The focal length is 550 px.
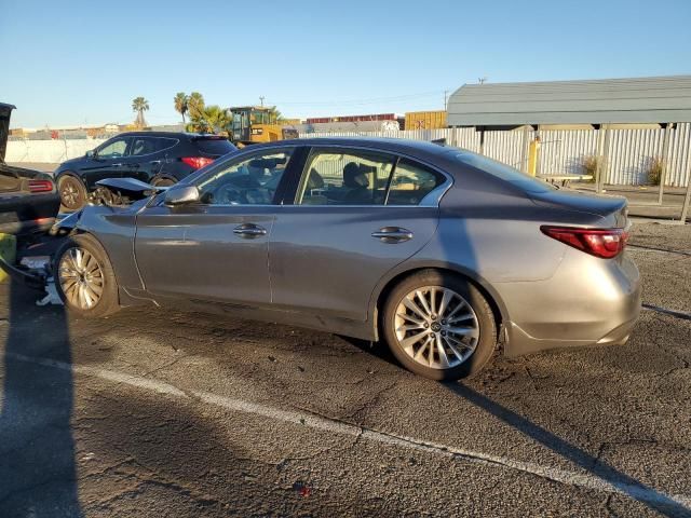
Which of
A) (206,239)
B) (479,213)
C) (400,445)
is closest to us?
(400,445)

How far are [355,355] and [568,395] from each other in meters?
1.52

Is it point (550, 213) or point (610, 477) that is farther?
point (550, 213)

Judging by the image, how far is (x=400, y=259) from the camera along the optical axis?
366 cm

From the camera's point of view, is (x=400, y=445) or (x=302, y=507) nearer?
(x=302, y=507)

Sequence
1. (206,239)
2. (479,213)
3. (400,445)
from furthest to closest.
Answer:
(206,239), (479,213), (400,445)

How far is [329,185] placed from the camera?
4.12 m

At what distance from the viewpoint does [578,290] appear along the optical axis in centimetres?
334

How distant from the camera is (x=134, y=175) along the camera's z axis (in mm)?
11258

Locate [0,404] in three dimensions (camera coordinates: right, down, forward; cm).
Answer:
(-216, 91, 347)

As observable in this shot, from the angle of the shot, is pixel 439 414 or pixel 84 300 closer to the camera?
pixel 439 414

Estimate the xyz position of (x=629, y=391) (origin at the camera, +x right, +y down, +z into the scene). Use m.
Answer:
(1.84, 0.85, 3.57)

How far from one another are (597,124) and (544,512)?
11.0 meters

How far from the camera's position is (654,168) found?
21.4 metres

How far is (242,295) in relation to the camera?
167 inches

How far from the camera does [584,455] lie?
9.41 feet

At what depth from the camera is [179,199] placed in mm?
4359

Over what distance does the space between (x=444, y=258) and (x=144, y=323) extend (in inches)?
115

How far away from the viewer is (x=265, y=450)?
9.67 feet

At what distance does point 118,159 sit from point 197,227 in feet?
27.2

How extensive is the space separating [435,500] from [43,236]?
6138 mm

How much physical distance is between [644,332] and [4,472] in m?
4.58

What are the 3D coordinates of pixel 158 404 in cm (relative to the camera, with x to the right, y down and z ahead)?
(-117, 91, 346)
